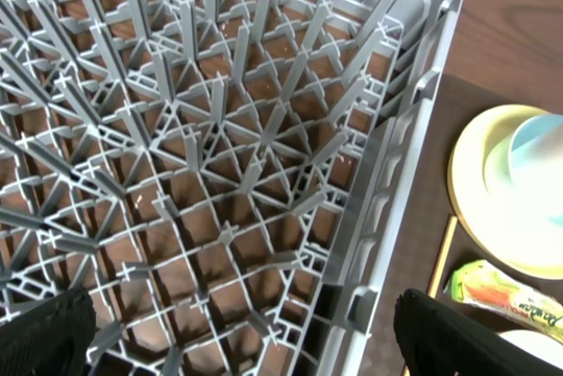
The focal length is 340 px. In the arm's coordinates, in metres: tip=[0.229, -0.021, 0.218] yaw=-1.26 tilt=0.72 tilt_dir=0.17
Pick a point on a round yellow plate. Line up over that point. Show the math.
Round yellow plate: pixel (527, 241)
Where the gripper would land: (209, 286)
Gap right in the image ≈ 0.331 m
Gap up in the image ≈ 0.045 m
Image right, in the arm's axes = (cos(yaw), sin(yaw)) = (cos(-1.26), sin(-1.26)) = (0.306, -0.952)
Image up, in the arm's axes = (-sin(yaw), cos(yaw)) = (0.952, 0.306)
Move = gap right × image right + gap up × image up = 0.331 × (0.306, -0.952) + 0.045 × (0.952, 0.306) = (0.144, -0.301) m
Goal = tip + move = (0.229, -0.021) + (0.144, -0.301) = (0.373, -0.322) m
Distance to move = √(0.144² + (-0.301)²) = 0.334 m
Lined up before the move (within 0.02 m)? 0.334 ≥ 0.02, so no
